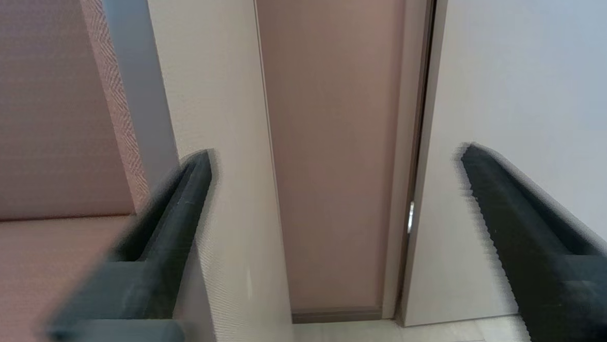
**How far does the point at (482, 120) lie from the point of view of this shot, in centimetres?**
59.4 cm.

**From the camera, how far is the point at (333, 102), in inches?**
23.9 in.

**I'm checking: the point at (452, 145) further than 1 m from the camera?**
No.

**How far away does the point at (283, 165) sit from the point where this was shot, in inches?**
26.0 in.

